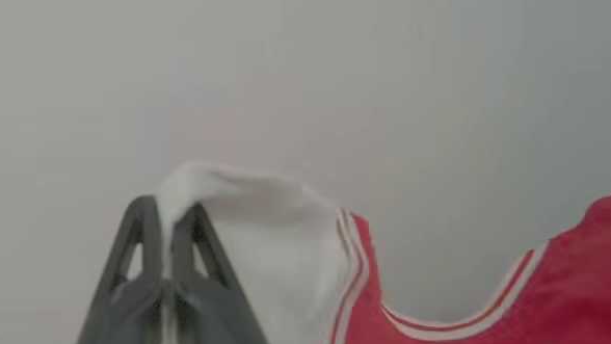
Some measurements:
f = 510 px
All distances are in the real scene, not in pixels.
The Euclidean distance from pixel (18, 263) to pixel (45, 174) measures 5.9 cm.
A string stretched from pixel (215, 98) to pixel (318, 100) would measure 6.5 cm.
The camera's distance to pixel (45, 174) comes out to 26.3 cm.
From the viewpoint of this photo, pixel (318, 100) is 32.2 cm away.
The distance from the camera to pixel (275, 56) is 30.1 cm.
Measured in 3D, the distance from pixel (275, 56) to pixel (58, 283) is 18.8 cm.
